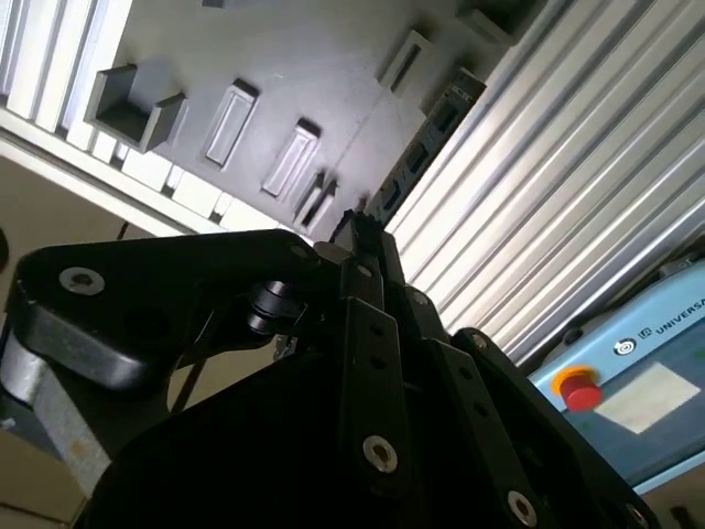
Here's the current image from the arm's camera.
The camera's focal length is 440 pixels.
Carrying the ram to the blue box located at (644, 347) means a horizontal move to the right in the frame.
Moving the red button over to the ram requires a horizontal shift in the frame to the left.
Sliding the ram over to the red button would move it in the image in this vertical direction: down.
